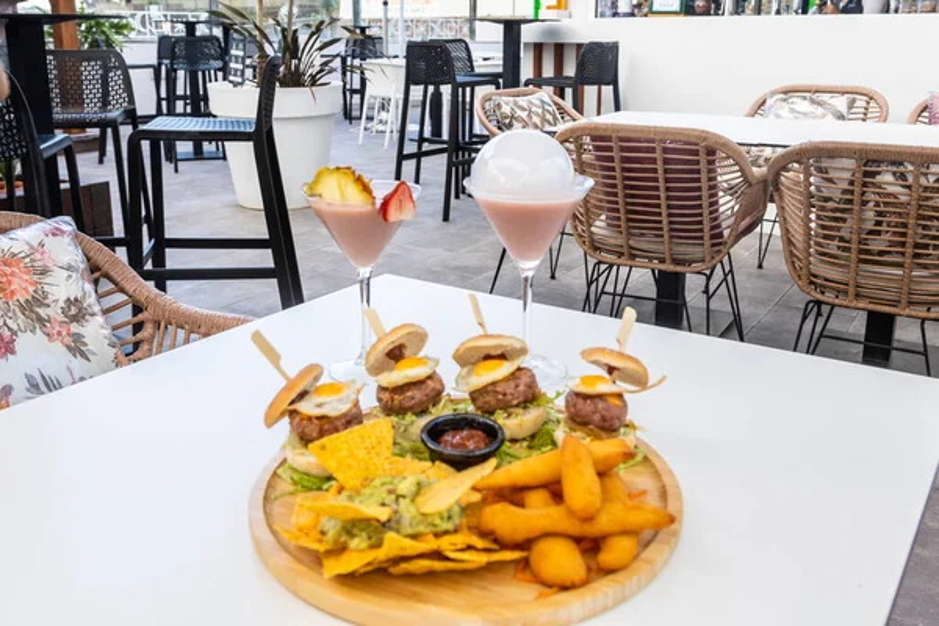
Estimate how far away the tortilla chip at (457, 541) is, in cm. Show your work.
Edge pixels: (416, 538), (498, 548)
True size ≈ 6.0 cm
Apparent size = sqrt((498 - 416)^2 + (548 - 538)^2) = 83 px
Focal length ≈ 880 px
Distance = focal length * true size / apparent size = 880 * 6.0 / 83 = 63.6 cm
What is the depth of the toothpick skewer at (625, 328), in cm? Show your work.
Edge pixels: (632, 307), (619, 350)
True size ≈ 4.4 cm
Apparent size = sqrt((632 - 619)^2 + (350 - 307)^2) = 45 px
Distance = focal length * true size / apparent size = 880 * 4.4 / 45 = 86.0 cm
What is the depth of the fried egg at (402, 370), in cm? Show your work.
Edge pixels: (375, 379), (438, 362)
True size ≈ 6.3 cm
Apparent size = sqrt((438 - 375)^2 + (379 - 362)^2) = 65 px
Distance = focal length * true size / apparent size = 880 * 6.3 / 65 = 85.3 cm
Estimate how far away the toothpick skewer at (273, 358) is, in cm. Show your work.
Edge pixels: (251, 333), (290, 377)
True size ≈ 5.2 cm
Apparent size = sqrt((290 - 251)^2 + (377 - 333)^2) = 59 px
Distance = focal length * true size / apparent size = 880 * 5.2 / 59 = 77.6 cm
